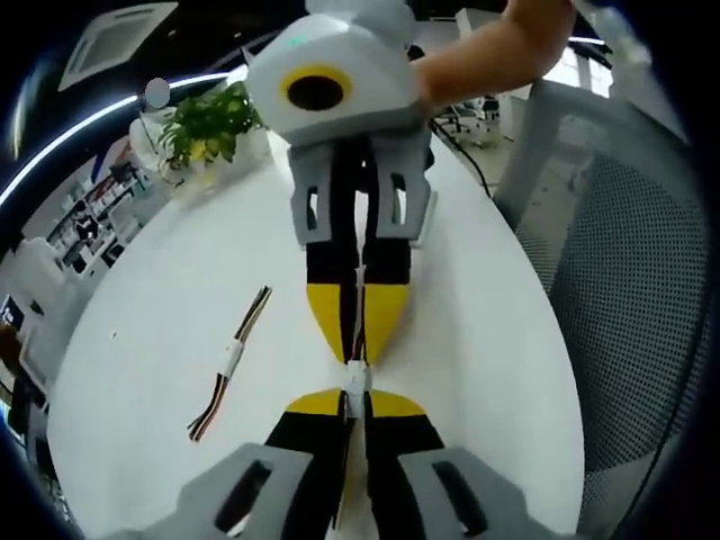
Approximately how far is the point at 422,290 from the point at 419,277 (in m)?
0.014

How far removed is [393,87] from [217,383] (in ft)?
0.714

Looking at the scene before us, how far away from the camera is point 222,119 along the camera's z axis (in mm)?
441

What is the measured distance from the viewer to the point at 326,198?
0.403ft

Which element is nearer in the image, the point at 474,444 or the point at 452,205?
the point at 474,444

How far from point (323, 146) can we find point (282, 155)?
0.627 m

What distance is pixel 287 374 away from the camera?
6.06 inches

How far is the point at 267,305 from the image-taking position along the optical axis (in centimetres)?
20.5

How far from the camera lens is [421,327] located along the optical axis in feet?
0.515

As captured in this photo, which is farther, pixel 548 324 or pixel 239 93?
pixel 239 93

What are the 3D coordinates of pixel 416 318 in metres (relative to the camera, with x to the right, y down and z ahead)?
(0.041, 0.028, 0.163)

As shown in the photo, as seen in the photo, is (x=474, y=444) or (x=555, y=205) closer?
(x=474, y=444)

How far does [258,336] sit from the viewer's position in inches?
7.16

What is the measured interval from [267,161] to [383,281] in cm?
67.2

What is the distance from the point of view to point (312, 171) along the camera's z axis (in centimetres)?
12.3

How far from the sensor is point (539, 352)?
0.389 ft

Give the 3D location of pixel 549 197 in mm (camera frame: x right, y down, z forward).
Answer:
(203, -88, 180)

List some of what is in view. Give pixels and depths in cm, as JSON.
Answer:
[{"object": "white connector", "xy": [356, 380], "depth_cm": 12.5}]
